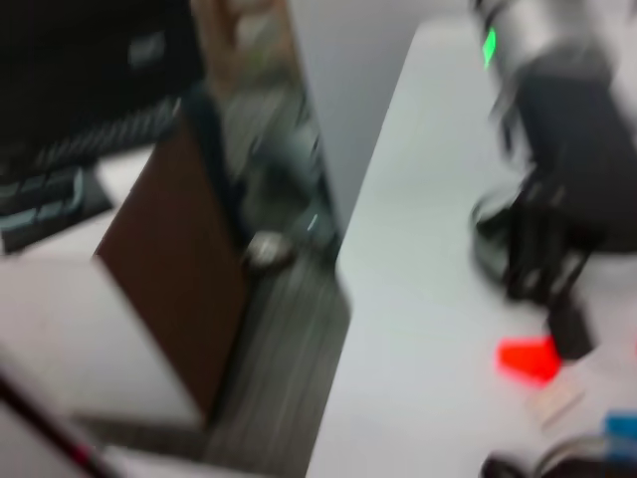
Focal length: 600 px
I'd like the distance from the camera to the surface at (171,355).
1030 mm
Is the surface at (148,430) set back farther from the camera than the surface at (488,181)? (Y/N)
Y
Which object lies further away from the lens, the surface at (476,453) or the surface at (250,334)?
the surface at (250,334)
